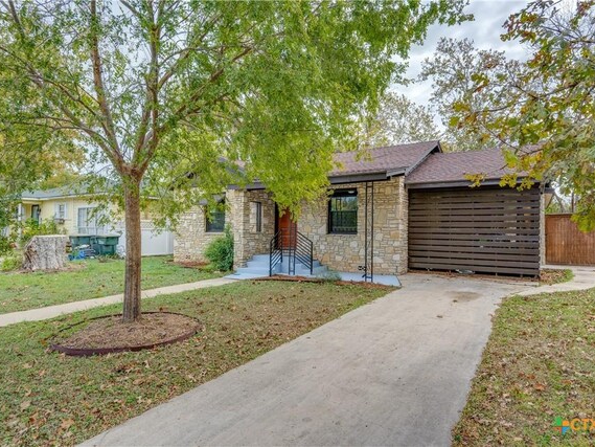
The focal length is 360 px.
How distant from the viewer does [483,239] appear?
10536 millimetres

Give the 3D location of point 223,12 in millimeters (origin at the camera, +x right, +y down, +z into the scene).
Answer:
(-812, -2319, 3979)

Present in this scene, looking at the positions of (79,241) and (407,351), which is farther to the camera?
(79,241)

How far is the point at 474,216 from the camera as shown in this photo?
10.7m

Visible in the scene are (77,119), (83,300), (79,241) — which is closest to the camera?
(77,119)

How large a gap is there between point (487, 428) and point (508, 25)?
3.30 m

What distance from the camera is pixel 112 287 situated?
9.33 metres

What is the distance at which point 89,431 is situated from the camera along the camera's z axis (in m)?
2.93

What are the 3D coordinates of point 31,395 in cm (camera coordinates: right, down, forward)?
(-256, 166, 355)

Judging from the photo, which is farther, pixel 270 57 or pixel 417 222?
pixel 417 222

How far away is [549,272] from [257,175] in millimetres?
10147

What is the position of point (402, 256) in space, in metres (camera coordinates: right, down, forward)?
(3.25, 1.04, 11.12)

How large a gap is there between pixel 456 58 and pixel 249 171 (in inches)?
728

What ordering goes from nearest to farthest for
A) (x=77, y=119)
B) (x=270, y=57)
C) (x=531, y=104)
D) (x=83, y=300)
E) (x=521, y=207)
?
(x=531, y=104)
(x=270, y=57)
(x=77, y=119)
(x=83, y=300)
(x=521, y=207)

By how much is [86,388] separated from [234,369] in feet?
4.85

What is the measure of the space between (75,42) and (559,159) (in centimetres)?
517

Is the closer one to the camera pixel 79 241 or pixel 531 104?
pixel 531 104

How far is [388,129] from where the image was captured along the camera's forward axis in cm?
2395

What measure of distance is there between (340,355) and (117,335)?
3.09 m

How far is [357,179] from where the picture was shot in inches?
413

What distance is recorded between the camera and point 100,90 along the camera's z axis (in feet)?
15.8

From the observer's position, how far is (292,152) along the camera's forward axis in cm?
500

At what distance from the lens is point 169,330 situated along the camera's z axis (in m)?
5.35
